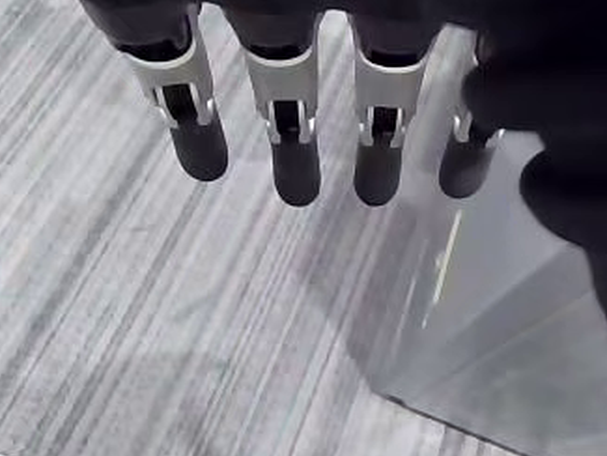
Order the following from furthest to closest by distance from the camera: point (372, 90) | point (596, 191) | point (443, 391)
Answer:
point (443, 391) → point (372, 90) → point (596, 191)

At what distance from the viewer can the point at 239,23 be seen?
11.2cm

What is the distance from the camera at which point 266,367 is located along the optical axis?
1.778ft

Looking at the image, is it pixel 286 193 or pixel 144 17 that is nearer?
pixel 144 17

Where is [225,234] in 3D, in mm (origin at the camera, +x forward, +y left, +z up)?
(600, 77, -8)

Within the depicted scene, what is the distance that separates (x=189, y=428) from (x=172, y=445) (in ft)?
0.06

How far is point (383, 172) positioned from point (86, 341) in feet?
1.50

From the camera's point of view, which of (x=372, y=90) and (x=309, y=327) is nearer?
(x=372, y=90)

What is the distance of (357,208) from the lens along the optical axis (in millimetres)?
622

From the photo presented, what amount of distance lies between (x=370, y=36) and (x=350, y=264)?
19.20 inches

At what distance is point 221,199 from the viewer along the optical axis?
618mm

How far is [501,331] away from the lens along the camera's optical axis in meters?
0.32

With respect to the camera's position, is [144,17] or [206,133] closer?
[144,17]

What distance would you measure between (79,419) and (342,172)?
0.35 metres

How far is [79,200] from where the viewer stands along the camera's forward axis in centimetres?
61.1

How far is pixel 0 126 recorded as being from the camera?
642 millimetres

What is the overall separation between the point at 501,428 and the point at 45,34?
0.63 m

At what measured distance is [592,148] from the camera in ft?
0.19

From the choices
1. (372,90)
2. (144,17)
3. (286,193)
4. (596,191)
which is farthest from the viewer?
(286,193)

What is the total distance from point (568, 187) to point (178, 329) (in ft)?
1.72

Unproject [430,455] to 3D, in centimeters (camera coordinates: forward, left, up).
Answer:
(51.2, -12.0, -21.7)

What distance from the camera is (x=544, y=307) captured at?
276mm

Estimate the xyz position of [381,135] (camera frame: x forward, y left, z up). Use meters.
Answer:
(0.155, -0.022, 0.025)
